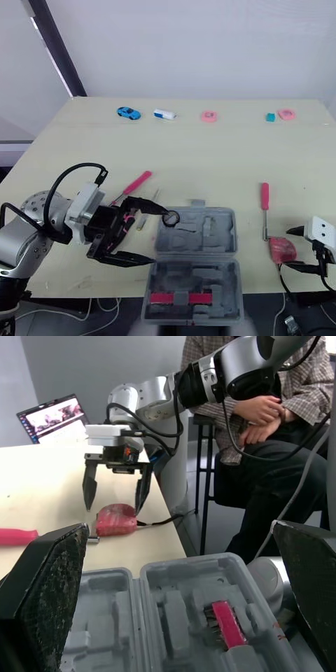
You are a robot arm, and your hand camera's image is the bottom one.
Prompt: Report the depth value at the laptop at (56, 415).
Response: The camera is 97.1 centimetres from the laptop at (56, 415).

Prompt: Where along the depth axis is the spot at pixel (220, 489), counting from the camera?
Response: Somewhere near 109.7 centimetres.

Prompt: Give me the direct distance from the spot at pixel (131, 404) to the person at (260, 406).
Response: Looks like 63.3 centimetres.

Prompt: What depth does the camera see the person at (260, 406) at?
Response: Approximately 89.4 centimetres.

